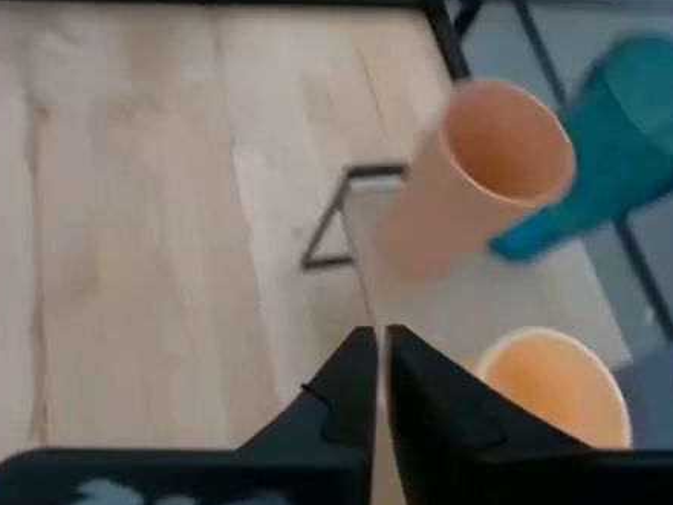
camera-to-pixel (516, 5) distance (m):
2.171
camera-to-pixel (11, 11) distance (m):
0.530
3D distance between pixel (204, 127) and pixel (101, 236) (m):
0.160
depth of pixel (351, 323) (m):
0.488
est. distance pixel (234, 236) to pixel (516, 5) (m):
2.174
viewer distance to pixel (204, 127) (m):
0.533
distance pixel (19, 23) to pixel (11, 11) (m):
0.018
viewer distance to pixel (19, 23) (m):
0.527
